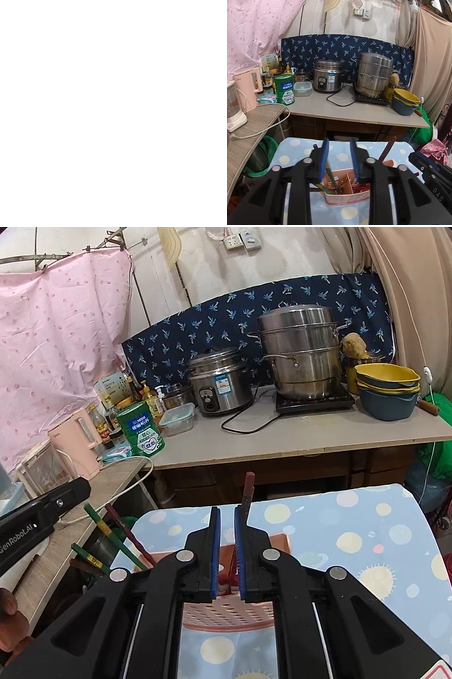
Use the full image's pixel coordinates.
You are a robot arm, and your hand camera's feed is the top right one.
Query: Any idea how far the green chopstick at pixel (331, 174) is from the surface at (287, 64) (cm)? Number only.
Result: 96.5
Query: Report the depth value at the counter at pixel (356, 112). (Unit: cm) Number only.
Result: 66.2
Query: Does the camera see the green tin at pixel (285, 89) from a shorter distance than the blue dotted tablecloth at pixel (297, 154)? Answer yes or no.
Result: No.
